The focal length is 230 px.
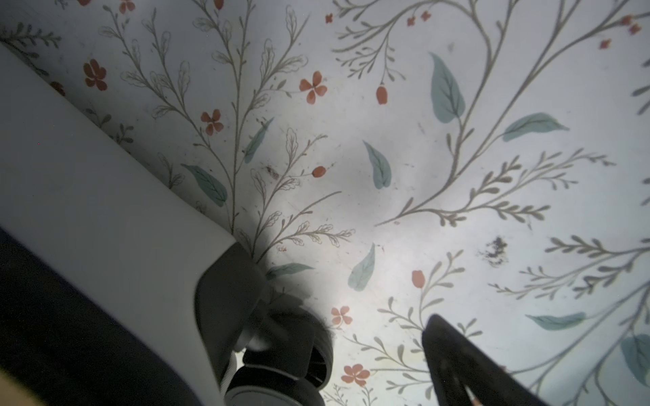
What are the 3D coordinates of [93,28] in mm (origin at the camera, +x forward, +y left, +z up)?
(133, 129, 94)

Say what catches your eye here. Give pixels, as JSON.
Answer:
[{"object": "wheel", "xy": [281, 351]}]

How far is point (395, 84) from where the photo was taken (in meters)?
0.115

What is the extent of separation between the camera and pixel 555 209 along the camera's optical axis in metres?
0.116

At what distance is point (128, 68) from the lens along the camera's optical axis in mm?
135

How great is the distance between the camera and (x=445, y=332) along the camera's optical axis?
7.9 centimetres

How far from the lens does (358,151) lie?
126 millimetres

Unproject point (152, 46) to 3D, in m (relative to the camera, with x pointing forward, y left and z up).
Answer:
(0.130, 0.092, 0.081)

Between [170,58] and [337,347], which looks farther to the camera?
[337,347]

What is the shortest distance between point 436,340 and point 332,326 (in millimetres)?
84

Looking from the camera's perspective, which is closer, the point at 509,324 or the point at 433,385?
the point at 433,385

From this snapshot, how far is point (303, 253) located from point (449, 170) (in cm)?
9.5

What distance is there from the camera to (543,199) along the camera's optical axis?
11.6 centimetres

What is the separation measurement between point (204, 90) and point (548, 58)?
0.172 meters

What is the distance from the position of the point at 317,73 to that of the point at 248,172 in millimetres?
66

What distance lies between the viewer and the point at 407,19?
10.8 centimetres

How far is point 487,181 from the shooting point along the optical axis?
0.119 metres

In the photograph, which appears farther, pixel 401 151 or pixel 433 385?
pixel 401 151
